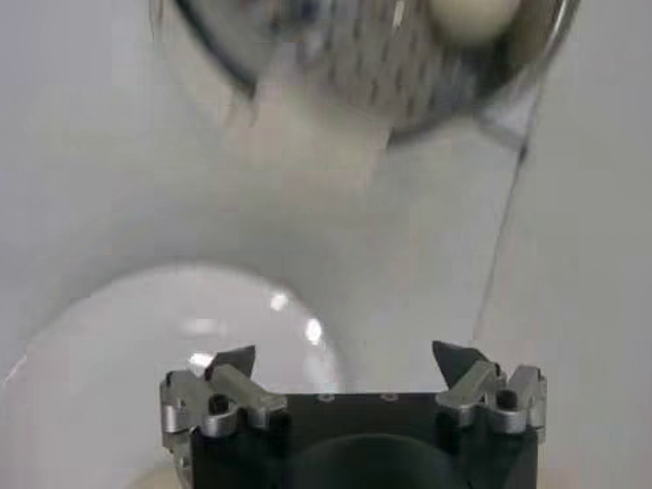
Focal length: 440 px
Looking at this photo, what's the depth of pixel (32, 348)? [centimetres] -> Around 34.9 cm.
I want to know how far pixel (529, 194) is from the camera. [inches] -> It's 22.5 in away.
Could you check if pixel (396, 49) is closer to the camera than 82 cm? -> yes
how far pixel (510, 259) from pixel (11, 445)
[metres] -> About 0.559 m, straight-line.
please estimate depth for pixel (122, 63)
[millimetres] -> About 390 mm from the camera.
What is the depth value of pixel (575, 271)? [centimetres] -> Close to 61.4 cm.
